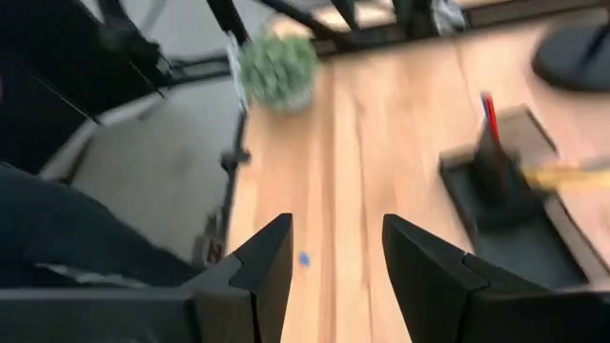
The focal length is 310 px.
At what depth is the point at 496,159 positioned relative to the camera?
0.388 metres

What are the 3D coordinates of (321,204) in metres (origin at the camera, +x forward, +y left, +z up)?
(0.506, -0.025, -0.051)

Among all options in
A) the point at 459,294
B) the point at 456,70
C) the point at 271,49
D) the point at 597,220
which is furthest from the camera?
the point at 456,70

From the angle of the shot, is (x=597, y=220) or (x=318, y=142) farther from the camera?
(x=318, y=142)

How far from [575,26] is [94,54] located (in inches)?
88.04

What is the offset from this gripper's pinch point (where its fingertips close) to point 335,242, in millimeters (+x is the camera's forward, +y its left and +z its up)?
(361, -33, -88)

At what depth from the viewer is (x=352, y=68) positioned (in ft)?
2.090

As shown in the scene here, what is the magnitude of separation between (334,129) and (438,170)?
0.649ft

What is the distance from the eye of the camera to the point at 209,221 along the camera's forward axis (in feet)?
1.707

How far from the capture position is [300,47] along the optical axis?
52.8 cm

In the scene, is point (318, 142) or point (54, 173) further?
point (54, 173)

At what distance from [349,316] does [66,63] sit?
2.274 meters

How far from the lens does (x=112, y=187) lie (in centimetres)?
195.4

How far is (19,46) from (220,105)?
1134 millimetres

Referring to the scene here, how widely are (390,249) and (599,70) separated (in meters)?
0.587

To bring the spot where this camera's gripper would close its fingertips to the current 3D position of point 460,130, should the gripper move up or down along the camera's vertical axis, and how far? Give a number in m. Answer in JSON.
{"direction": "up", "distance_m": 0.090}

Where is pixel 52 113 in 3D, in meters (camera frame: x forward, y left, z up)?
(1.986, 1.661, 0.389)

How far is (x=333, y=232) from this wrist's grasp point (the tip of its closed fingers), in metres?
0.378

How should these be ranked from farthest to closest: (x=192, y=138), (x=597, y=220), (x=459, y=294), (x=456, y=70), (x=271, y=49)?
1. (x=192, y=138)
2. (x=456, y=70)
3. (x=271, y=49)
4. (x=597, y=220)
5. (x=459, y=294)

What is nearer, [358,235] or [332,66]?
[358,235]

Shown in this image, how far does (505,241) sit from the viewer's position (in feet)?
1.338

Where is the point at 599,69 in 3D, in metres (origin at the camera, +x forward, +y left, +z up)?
(0.464, -0.448, 0.159)

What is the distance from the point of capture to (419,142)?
0.514 meters

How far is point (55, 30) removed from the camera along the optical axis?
5.546 ft

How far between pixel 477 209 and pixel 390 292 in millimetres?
172

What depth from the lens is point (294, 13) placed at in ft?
1.902

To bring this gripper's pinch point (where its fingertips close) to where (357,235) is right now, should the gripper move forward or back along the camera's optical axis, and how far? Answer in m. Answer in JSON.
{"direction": "forward", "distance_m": 0.356}
